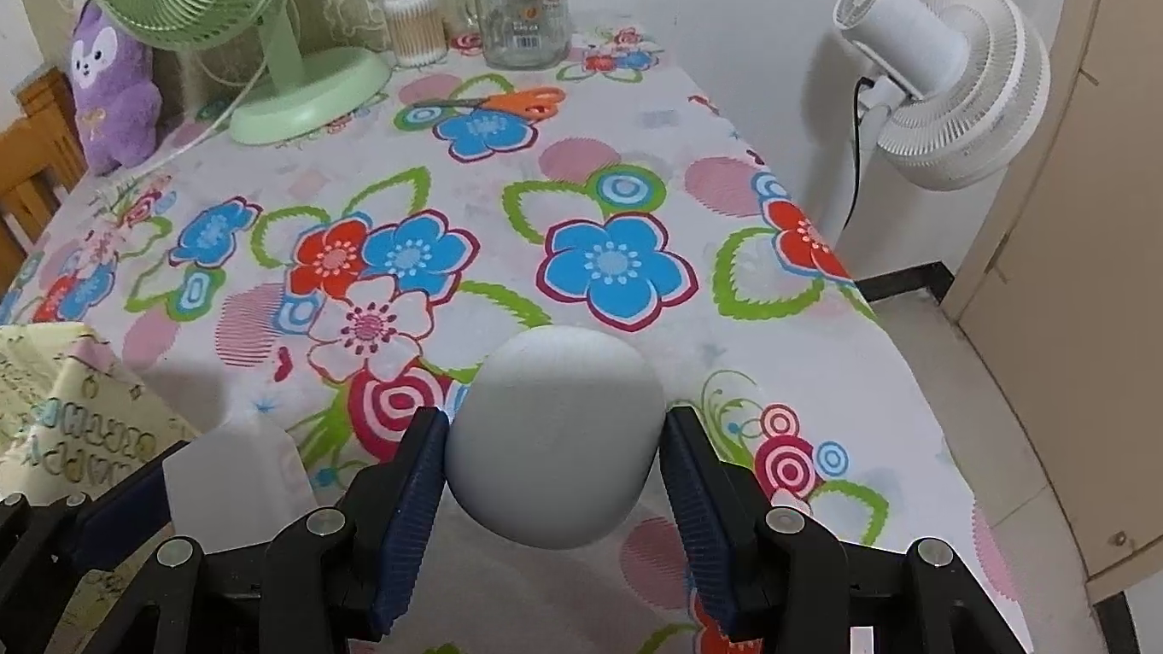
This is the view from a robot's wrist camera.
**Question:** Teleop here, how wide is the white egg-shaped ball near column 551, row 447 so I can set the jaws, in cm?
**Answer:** I'd estimate 4.5 centimeters.

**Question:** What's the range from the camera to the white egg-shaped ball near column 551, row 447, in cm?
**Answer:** The depth is 10.8 centimeters.

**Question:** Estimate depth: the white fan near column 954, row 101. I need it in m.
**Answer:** The white fan near column 954, row 101 sits about 0.436 meters away.

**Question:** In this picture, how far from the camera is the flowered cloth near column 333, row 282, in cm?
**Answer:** I'd estimate 27.9 centimeters.

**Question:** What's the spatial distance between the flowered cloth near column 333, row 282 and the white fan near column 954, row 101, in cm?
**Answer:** Looks like 63.0 centimeters.

